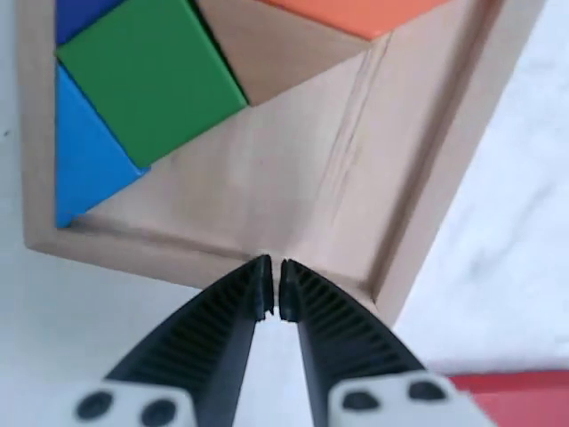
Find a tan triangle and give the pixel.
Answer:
(268, 49)

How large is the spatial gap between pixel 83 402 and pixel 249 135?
8.0cm

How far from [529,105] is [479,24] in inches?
1.12

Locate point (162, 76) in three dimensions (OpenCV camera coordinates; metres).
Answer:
(-0.032, -0.036, 0.112)

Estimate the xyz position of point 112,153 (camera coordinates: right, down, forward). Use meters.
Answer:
(-0.050, -0.016, 0.123)

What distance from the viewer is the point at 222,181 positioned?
130 mm

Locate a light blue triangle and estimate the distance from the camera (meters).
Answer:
(84, 147), 0.122 meters

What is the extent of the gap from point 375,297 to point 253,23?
0.098m

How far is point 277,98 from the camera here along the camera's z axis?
0.118m

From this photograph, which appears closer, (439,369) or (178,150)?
(178,150)

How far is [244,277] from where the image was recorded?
118mm

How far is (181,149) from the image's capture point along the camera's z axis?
0.126 meters

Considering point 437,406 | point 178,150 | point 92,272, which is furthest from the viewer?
point 92,272

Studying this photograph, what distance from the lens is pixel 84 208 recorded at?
0.131 metres

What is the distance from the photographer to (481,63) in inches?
4.39

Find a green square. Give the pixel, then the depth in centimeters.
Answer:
[147,75], 11.2 centimeters

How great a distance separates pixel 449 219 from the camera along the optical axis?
0.132m

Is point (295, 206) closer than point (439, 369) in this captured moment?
Yes

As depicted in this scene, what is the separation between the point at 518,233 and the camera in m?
0.133

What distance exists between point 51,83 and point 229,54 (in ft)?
0.172
